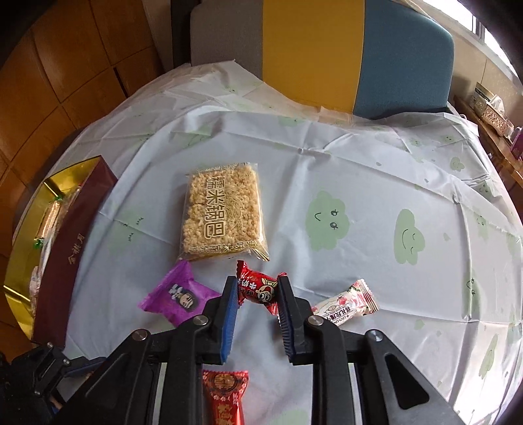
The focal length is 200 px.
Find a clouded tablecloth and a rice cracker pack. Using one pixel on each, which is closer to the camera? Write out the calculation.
Clouded tablecloth: pixel (376, 183), depth ≈ 20.7 cm
Rice cracker pack: pixel (224, 212), depth ≈ 17.9 cm
Depths: 17.9 < 20.7
Closer to the camera: rice cracker pack
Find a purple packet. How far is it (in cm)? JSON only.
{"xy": [178, 296], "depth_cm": 13.4}
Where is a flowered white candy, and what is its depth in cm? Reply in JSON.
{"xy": [345, 306], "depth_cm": 13.8}
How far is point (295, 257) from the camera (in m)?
0.175
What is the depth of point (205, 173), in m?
0.206
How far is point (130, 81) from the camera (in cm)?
79.6
